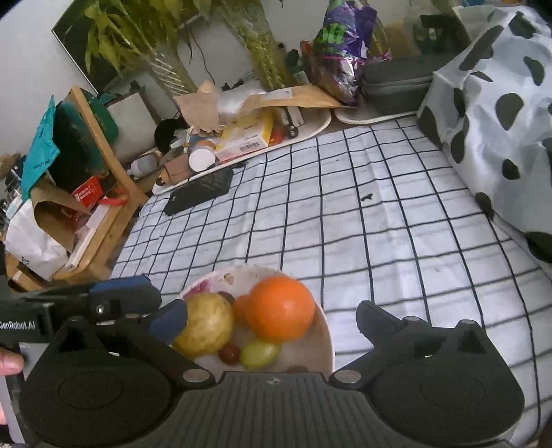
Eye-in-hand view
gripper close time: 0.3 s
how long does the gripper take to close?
0.3 s
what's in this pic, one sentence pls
A wrist or gripper camera view of a table with a checked cloth, where a plate of fruit sits between two black gripper fingers.
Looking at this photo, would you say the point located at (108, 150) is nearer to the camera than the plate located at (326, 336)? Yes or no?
No.
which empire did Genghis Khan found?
the Mongol Empire
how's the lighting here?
bright and fairly even
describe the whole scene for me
A black gripper is positioned over a plate of fruit on a table covered with a white cloth with dark grid lines. Packages and other clutter are piled at the back near some plant stems, and a white fabric with dark spots is on the right. More items sit on a wooden piece of furniture to the left.
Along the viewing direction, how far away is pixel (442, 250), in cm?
The distance from the camera to pixel (442, 250) is 20.3 centimetres.
